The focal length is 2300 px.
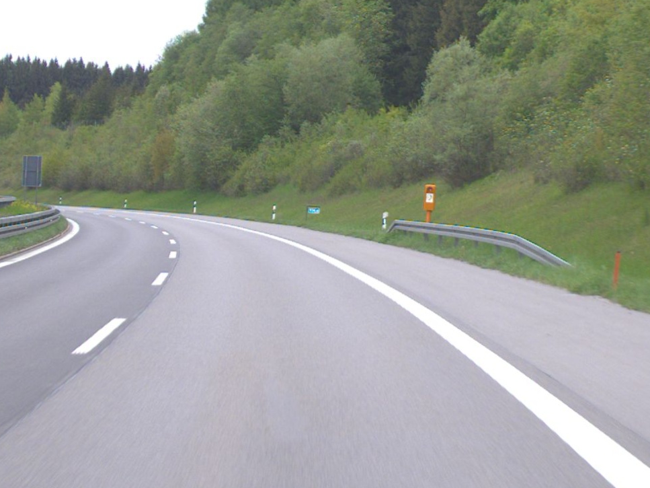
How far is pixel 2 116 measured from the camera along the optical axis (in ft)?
215

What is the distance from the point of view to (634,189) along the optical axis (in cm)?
7875

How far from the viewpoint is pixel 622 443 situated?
1431 cm

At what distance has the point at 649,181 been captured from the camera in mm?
73180

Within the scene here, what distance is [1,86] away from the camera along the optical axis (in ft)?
215

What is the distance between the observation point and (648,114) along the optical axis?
76.3 meters

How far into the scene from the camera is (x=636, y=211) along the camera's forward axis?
224 ft

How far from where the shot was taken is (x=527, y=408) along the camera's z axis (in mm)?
16751
